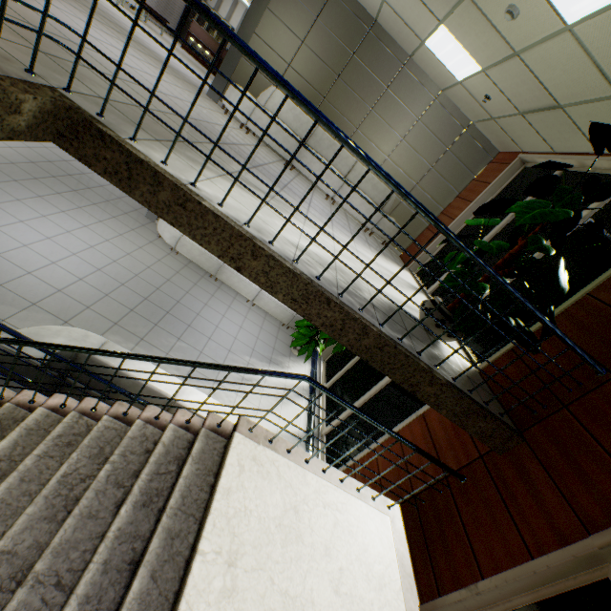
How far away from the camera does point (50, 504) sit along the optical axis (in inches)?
95.6

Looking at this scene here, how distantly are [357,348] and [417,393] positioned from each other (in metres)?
0.79

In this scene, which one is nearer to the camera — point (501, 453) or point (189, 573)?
point (189, 573)

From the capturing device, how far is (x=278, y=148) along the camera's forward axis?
6746 mm

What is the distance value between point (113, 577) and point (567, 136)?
25.0ft

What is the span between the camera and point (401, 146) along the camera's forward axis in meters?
7.35

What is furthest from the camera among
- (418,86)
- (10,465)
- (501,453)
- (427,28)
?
(418,86)

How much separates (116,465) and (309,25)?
27.6 ft

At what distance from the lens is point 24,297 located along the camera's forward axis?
4633 mm

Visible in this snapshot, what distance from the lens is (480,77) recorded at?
525cm

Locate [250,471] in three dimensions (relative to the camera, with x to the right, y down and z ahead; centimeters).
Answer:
(-53, 159, 294)

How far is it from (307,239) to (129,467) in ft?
9.36

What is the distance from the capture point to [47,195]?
21.6 ft

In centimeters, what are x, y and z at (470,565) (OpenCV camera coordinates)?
(157, 247, 290)

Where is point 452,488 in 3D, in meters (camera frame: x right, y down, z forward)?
(1.67, 2.08, 3.48)

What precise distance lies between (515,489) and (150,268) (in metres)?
7.37

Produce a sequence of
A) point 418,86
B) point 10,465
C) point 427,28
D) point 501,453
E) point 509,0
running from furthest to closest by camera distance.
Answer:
point 418,86, point 427,28, point 509,0, point 501,453, point 10,465

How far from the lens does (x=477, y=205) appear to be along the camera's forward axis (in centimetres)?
684

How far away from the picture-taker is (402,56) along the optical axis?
658cm

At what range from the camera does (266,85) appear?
22.8ft

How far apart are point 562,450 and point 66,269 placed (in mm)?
7466

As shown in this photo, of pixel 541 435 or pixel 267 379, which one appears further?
pixel 267 379

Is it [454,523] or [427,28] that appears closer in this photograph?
[454,523]
